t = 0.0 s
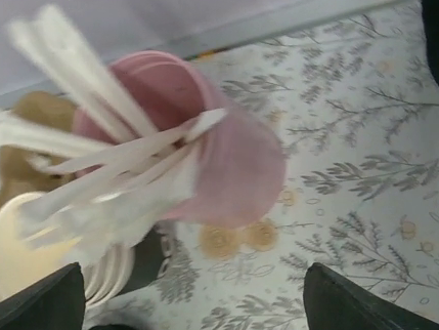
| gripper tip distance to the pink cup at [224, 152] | 126 mm. |
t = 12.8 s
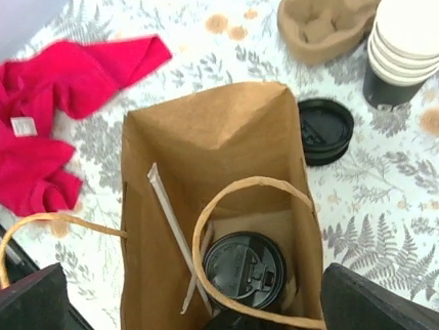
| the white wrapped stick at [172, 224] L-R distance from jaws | 20 mm left. |
